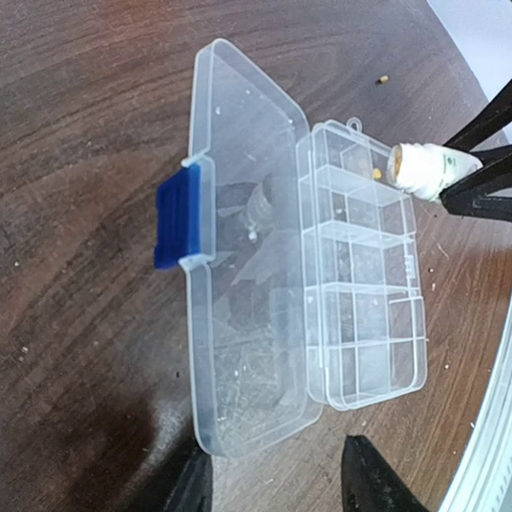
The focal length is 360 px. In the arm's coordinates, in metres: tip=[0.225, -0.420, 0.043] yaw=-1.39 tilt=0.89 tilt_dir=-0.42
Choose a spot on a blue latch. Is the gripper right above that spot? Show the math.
Blue latch: pixel (177, 196)
Going straight down, the gripper lands at: (224, 433)
Offset right in the picture ≈ -0.034 m
Offset up in the picture ≈ 0.067 m
Picture right, in the arm's axes = (cos(yaw), sin(yaw)) = (cos(-1.39), sin(-1.39)) = (0.180, -0.984)
Picture up, in the arm's axes = (-sin(yaw), cos(yaw)) = (0.984, 0.180)
Move = offset right × picture right + offset up × picture up = -0.034 × (0.180, -0.984) + 0.067 × (0.984, 0.180) = (0.060, 0.046) m
Target = tip + move = (0.225, -0.420) + (0.060, 0.046) = (0.285, -0.374) m
Distance to move = √(0.060² + 0.046²) = 0.076 m
Lined up (within 0.02 m)? 0.076 ≥ 0.02, so no
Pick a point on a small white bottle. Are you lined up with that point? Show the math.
Small white bottle: pixel (421, 170)
Going straight down, the gripper lands at: (224, 433)
Offset right in the picture ≈ 0.079 m
Offset up in the picture ≈ 0.115 m
Picture right, in the arm's axes = (cos(yaw), sin(yaw)) = (cos(-1.39), sin(-1.39)) = (0.180, -0.984)
Picture up, in the arm's axes = (-sin(yaw), cos(yaw)) = (0.984, 0.180)
Move = offset right × picture right + offset up × picture up = 0.079 × (0.180, -0.984) + 0.115 × (0.984, 0.180) = (0.127, -0.057) m
Target = tip + move = (0.225, -0.420) + (0.127, -0.057) = (0.352, -0.477) m
Distance to move = √(0.127² + (-0.057)²) = 0.139 m
Lined up (within 0.02 m)? 0.139 ≥ 0.02, so no
